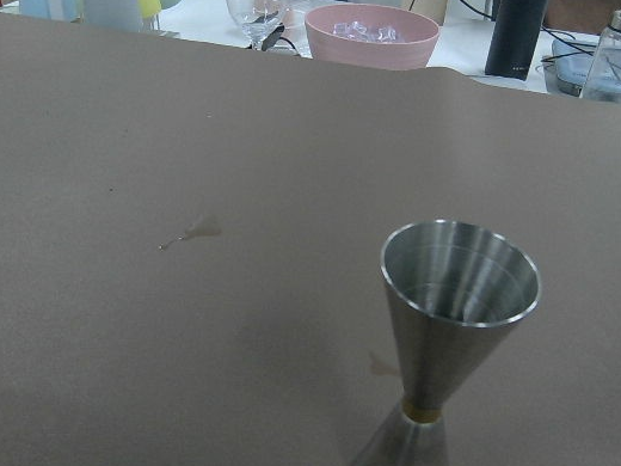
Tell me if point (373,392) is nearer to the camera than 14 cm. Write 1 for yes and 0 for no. 0
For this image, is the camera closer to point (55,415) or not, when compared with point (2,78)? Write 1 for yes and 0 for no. 1
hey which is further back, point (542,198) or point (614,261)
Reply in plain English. Point (542,198) is the farther one.
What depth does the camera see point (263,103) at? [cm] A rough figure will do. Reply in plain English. Approximately 53 cm.
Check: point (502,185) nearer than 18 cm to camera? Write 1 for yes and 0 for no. 0
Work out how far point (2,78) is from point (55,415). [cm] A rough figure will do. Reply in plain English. Roughly 41 cm.
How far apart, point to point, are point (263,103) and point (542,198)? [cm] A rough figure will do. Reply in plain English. The distance is about 27 cm.
